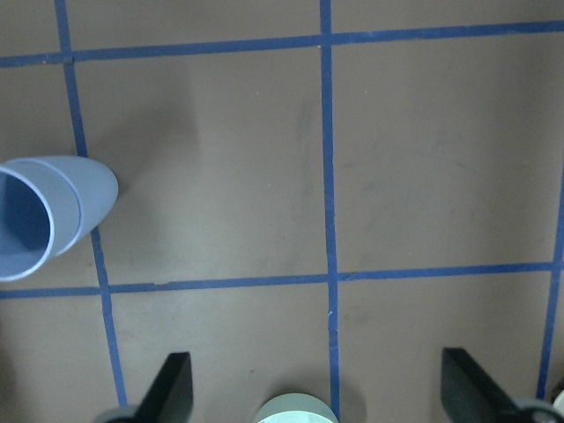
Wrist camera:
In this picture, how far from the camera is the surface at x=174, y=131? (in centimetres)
39.9 cm

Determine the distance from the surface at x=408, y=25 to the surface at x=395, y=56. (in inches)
1.2 in

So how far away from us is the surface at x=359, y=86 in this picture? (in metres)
0.388 m

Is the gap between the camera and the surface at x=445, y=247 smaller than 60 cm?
yes

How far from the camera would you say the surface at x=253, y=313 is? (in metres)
0.447 m

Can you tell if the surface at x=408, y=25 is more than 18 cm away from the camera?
yes

